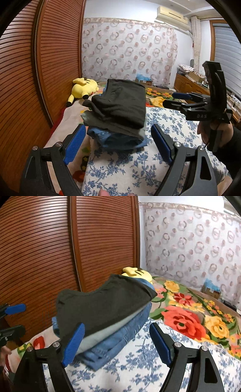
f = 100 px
Q1. Is the slatted wooden wardrobe doors seen at (60,250) at a shallower depth than the point at (72,374)? Return a boolean.
A1. False

Q2. Is the flowered blanket seen at (191,316) at a shallower depth than the point at (192,271)? Return a boolean.
A2. True

Q3. Is the point at (186,324) at a shallower depth than the point at (118,252)? Return a boolean.
A3. True

